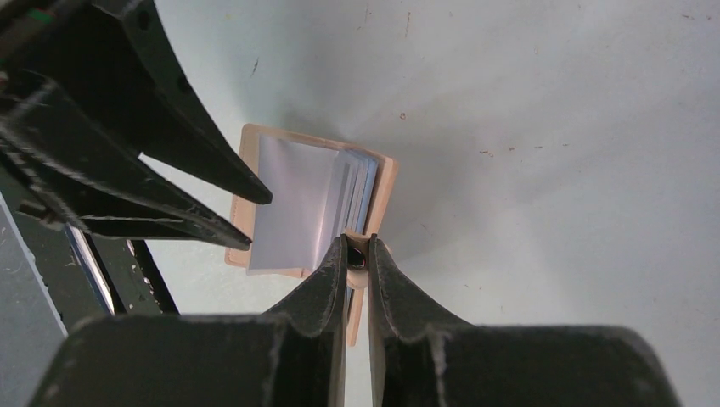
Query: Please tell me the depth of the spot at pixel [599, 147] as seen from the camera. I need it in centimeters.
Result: 21.0
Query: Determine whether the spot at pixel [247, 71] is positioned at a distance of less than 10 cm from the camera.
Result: no
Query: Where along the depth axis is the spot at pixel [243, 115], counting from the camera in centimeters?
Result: 27.4
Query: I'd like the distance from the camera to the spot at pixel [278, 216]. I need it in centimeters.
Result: 25.2
